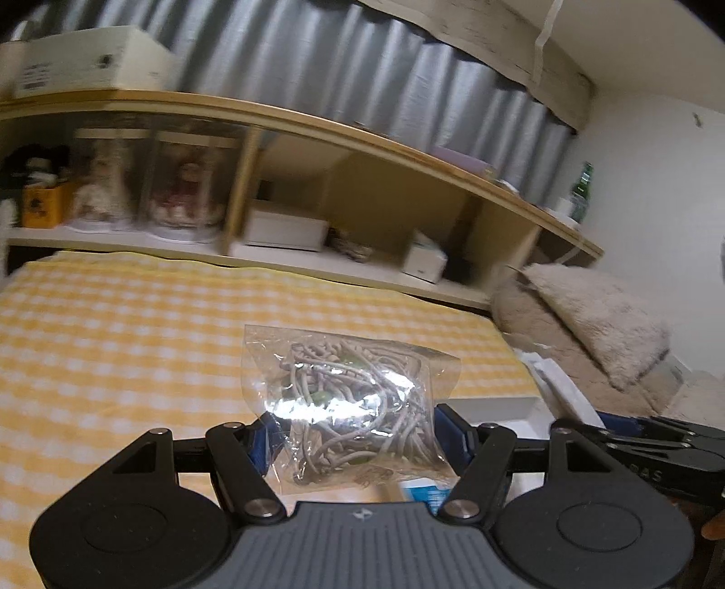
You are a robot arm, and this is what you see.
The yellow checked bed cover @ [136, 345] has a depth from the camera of 14 in.
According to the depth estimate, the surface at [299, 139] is 22 in from the camera.
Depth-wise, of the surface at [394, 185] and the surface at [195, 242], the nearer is the surface at [195, 242].
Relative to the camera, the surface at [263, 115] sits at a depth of 18 in.
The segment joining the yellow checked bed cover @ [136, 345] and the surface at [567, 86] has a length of 56 in.
